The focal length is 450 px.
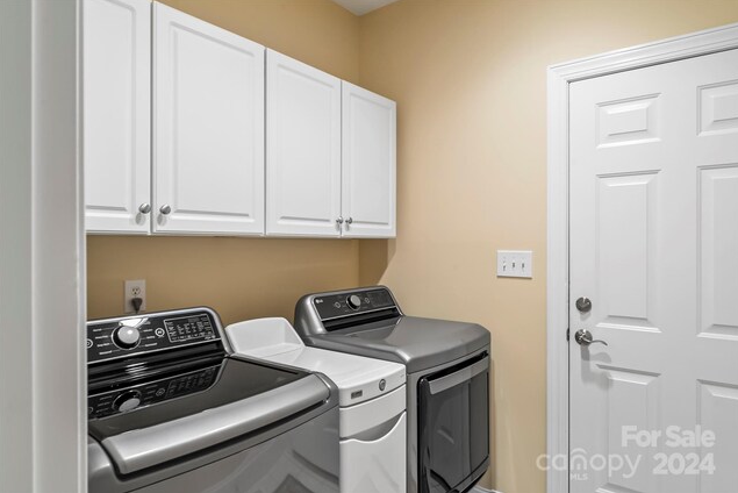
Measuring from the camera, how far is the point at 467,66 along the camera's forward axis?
2.28 m

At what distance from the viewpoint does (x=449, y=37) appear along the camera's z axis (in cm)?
236

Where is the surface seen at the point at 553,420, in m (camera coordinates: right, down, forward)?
(0.82, 0.77, 1.99)

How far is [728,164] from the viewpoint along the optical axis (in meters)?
1.64

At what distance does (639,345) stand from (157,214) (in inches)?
73.6

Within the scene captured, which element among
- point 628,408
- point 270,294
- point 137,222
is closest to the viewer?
point 137,222

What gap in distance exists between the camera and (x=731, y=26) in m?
1.62

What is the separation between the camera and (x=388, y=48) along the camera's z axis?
102 inches

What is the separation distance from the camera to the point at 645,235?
1.81 meters

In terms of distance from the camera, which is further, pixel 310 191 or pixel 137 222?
pixel 310 191

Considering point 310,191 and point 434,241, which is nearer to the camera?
point 310,191

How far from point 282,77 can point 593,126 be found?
1.31 m

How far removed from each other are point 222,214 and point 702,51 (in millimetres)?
1863

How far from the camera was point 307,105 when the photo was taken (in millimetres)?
1915

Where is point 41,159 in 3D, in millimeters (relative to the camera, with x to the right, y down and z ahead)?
(-272, -72, 375)

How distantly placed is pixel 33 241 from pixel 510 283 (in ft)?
6.60

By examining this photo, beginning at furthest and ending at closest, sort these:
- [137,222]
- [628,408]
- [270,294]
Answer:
[270,294] > [628,408] > [137,222]

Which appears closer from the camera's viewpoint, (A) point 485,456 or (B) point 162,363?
(B) point 162,363

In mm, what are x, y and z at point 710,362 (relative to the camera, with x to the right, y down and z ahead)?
(1269, 430, 1676)

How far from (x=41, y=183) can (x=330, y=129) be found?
1720mm

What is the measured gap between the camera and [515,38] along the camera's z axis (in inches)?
83.7

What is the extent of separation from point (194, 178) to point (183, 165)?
6 cm

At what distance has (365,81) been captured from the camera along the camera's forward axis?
8.85 ft
